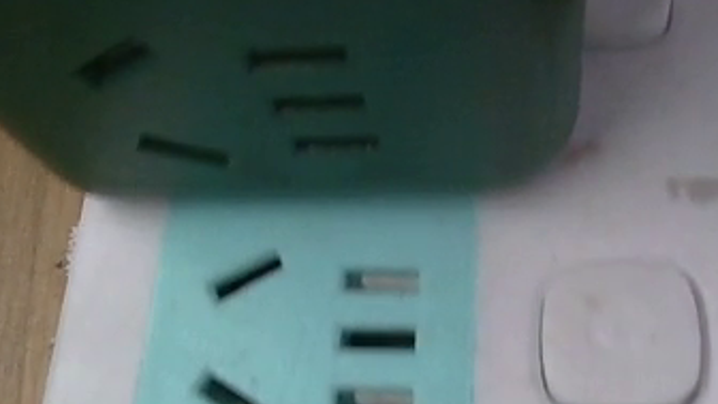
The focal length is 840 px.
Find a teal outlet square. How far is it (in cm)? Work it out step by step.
Position in the image: (306, 379)
Endpoints: (147, 349), (473, 357)
Apparent size = √((473 − 147)² + (357 − 349)²) = 326 px
True size ≈ 3.3 cm
Depth = focal length × true size ÷ apparent size = 840 × 3.3 ÷ 326 = 8.5 cm
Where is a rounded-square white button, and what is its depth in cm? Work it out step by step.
Position in the image: (625, 351)
Endpoints: (541, 340), (701, 340)
Apparent size = 701 − 541 = 160 px
True size ≈ 1.5 cm
Depth = focal length × true size ÷ apparent size = 840 × 1.5 ÷ 160 = 7.9 cm
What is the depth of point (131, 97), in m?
0.070
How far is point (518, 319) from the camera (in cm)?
8.1
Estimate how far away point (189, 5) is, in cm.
5.9
